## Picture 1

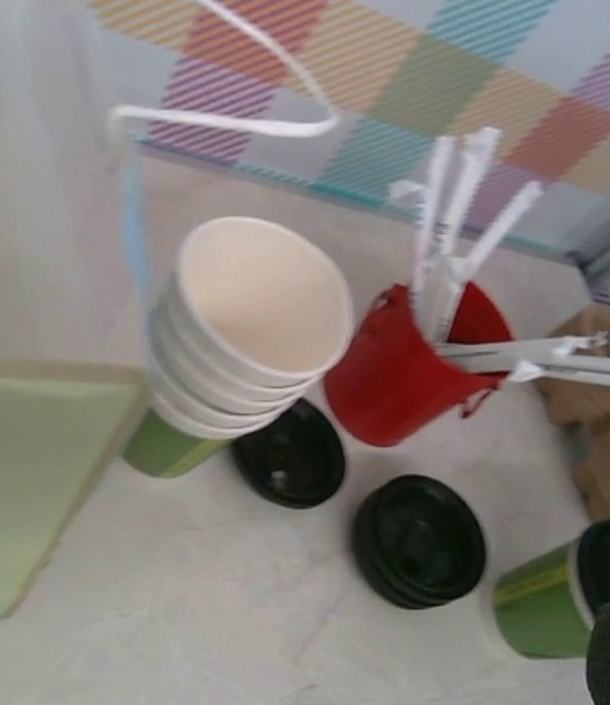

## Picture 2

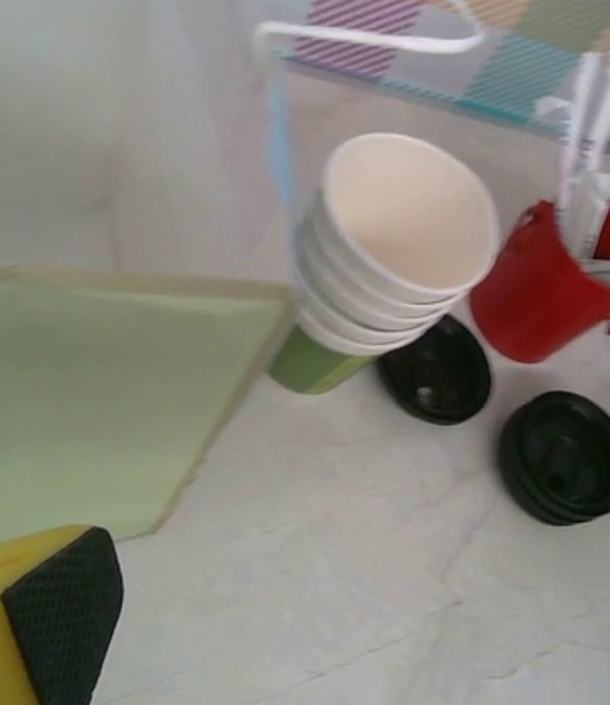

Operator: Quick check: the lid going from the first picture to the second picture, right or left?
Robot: right
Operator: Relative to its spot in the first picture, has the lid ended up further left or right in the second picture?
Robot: right
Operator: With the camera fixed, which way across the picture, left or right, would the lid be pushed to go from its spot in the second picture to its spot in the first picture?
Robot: left
